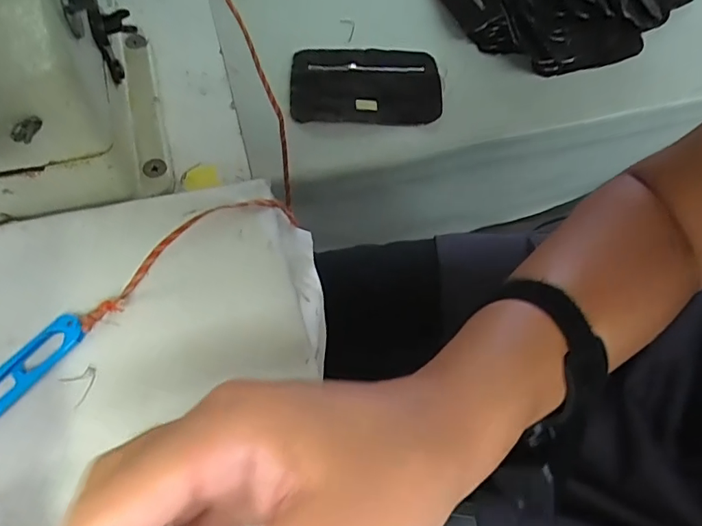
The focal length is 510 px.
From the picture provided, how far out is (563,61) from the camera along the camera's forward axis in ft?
2.222

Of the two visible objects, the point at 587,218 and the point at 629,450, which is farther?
the point at 629,450

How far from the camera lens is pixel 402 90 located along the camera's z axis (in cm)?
66.6

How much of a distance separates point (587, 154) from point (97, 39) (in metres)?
0.689

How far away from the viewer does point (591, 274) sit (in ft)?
0.890

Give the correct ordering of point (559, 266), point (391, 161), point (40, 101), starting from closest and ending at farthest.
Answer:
1. point (40, 101)
2. point (559, 266)
3. point (391, 161)

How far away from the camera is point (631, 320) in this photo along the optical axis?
26.8cm

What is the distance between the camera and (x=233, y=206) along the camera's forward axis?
32.0cm

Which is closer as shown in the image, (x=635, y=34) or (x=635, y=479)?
(x=635, y=479)

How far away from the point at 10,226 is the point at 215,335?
144 mm

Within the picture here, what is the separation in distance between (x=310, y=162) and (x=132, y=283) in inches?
13.58

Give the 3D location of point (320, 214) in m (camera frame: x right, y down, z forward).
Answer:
(-0.042, -0.067, 0.694)

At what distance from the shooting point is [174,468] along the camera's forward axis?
0.481ft

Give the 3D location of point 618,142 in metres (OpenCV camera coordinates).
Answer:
(0.399, -0.181, 0.753)

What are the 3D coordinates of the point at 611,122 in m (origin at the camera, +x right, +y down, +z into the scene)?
(0.363, -0.195, 0.701)

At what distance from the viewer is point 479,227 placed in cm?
89.8

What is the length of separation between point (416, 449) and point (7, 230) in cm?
28.0

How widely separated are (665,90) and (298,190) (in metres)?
0.606

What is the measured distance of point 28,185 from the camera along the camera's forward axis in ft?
0.963

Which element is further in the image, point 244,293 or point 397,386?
point 244,293

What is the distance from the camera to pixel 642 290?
275mm

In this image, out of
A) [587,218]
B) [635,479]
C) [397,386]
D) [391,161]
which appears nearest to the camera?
[397,386]

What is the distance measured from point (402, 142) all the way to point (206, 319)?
1.360 feet
